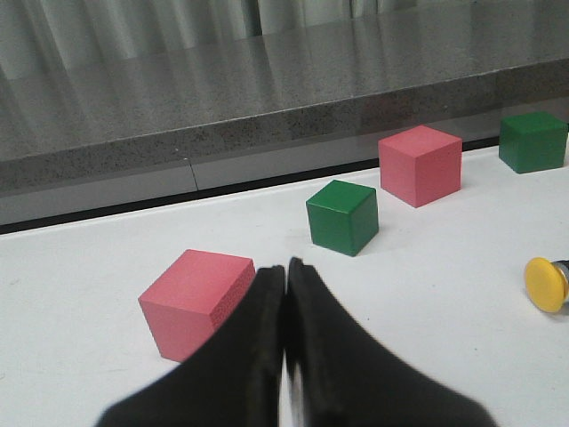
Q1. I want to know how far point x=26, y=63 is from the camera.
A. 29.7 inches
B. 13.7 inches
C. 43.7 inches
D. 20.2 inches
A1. C. 43.7 inches

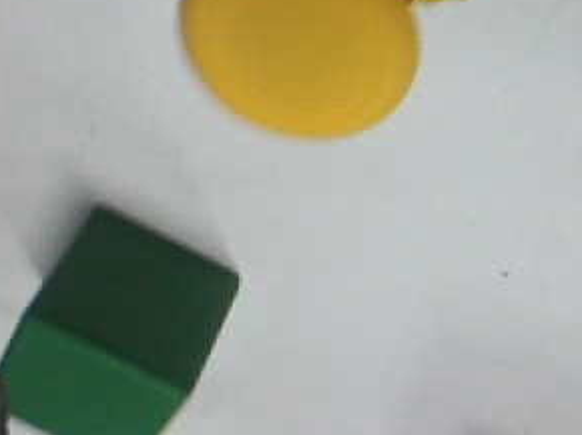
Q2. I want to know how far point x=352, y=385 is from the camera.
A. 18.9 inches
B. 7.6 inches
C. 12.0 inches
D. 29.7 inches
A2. C. 12.0 inches

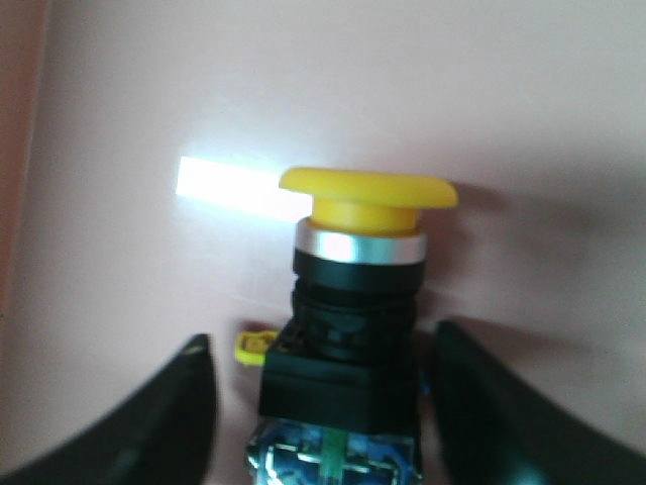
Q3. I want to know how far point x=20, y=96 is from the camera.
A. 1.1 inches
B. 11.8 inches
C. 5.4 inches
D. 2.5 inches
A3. C. 5.4 inches

